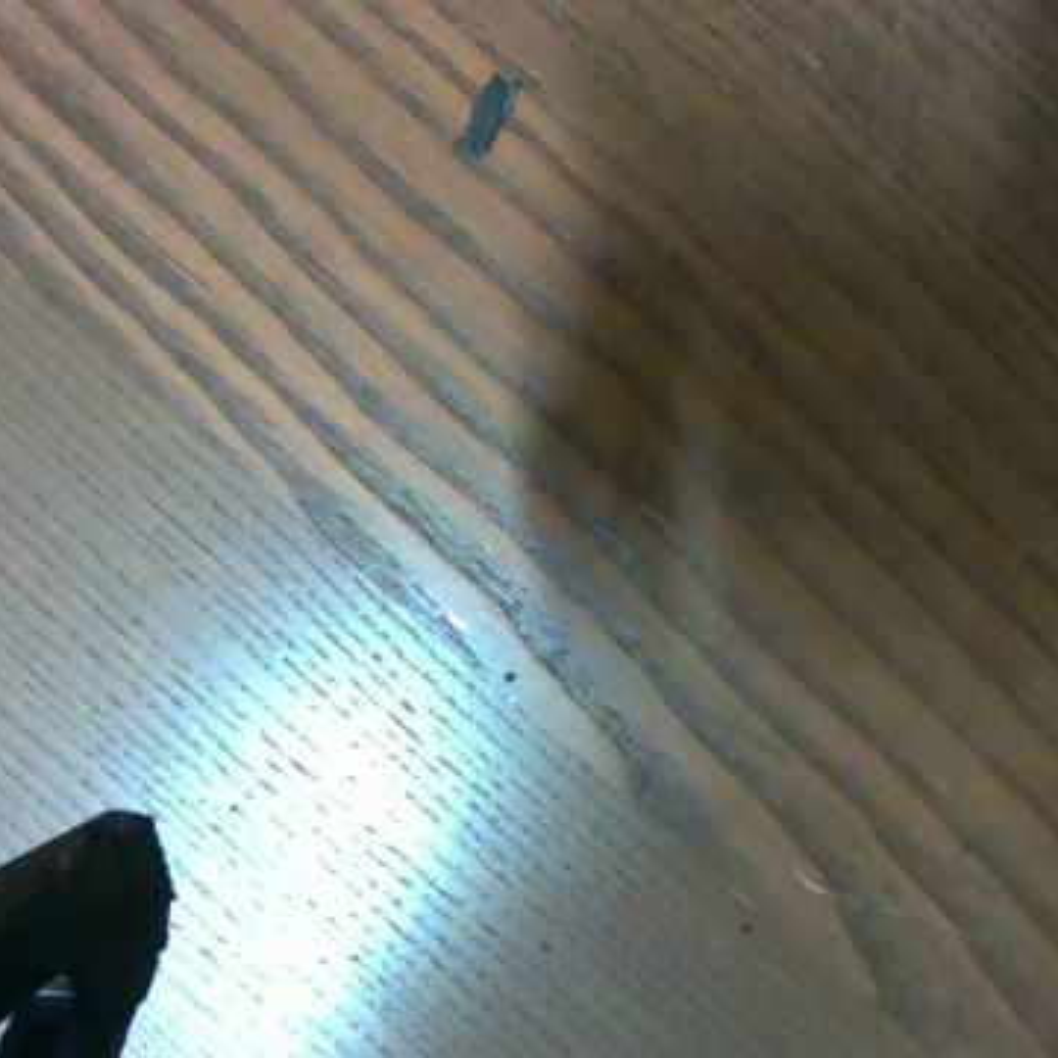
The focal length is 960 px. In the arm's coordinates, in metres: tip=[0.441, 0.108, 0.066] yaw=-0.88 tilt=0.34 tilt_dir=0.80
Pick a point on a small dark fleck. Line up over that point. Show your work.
Small dark fleck: at (492, 107)
Going straight down, the gripper lands at: (611, 662)
Offset right in the picture ≈ -0.021 m
Offset up in the picture ≈ 0.098 m
Picture right, in the arm's axes = (cos(yaw), sin(yaw)) = (cos(-0.88), sin(-0.88)) = (0.637, -0.771)
Picture up, in the arm's axes = (-sin(yaw), cos(yaw)) = (0.771, 0.637)
Move = offset right × picture right + offset up × picture up = -0.021 × (0.637, -0.771) + 0.098 × (0.771, 0.637) = (0.062, 0.079) m
New position = tip + move = (0.441, 0.108) + (0.062, 0.079) = (0.503, 0.187) m
Distance to move = √(0.062² + 0.079²) = 0.100 m
Lined up before the move (within 0.02 m)? 0.100 ≥ 0.02, so no
